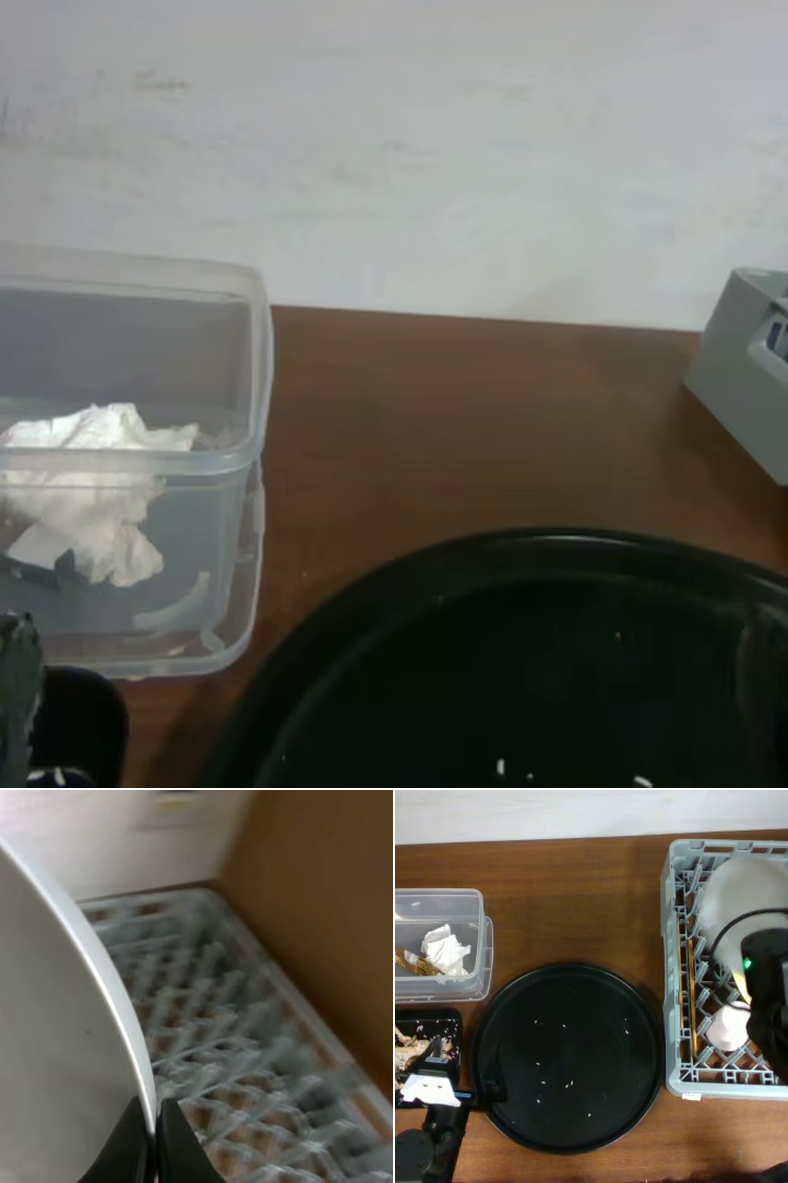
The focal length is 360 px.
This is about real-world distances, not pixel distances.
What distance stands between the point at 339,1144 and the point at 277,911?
399mm

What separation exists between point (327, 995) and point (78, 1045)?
0.572 meters

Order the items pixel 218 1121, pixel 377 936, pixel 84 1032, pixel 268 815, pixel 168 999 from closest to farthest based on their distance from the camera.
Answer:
pixel 84 1032, pixel 218 1121, pixel 168 999, pixel 377 936, pixel 268 815

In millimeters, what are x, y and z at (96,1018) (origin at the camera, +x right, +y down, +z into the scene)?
(-26, 8, 89)

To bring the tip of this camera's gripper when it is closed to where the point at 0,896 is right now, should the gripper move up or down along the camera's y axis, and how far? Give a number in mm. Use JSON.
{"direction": "up", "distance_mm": 58}

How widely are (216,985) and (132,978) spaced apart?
12.0cm

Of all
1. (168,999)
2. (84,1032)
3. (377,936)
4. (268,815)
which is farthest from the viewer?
(268,815)

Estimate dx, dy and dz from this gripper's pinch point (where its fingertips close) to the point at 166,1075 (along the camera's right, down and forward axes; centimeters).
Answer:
(-2.4, 7.0, 32.3)

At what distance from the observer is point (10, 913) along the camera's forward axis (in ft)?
0.287

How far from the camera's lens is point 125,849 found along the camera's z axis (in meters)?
0.597

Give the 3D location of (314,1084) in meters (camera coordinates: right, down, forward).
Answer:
(0.141, 0.118, 0.449)

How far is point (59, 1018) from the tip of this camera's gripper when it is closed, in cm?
3.7

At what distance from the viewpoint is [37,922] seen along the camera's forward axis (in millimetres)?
84

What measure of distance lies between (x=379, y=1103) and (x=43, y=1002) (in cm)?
42.4

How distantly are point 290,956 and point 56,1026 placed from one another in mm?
601

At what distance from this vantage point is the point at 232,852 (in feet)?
2.420

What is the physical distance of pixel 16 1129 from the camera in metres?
0.116

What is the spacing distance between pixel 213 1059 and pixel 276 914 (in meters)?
0.340

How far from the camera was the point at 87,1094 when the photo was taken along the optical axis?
0.101 m

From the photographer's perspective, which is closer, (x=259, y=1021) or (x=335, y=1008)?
(x=259, y=1021)

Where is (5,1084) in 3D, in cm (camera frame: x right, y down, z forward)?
(-6.5, 3.3, 11.2)

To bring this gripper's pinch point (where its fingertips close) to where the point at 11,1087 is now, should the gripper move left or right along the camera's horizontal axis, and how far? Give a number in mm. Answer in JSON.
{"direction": "left", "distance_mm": 50}

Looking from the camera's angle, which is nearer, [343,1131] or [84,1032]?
[84,1032]

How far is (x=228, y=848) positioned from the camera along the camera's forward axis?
0.748m

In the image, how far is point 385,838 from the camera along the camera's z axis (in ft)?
1.694

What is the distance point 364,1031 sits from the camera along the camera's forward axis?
1.921ft

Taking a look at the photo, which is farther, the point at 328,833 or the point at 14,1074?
the point at 328,833
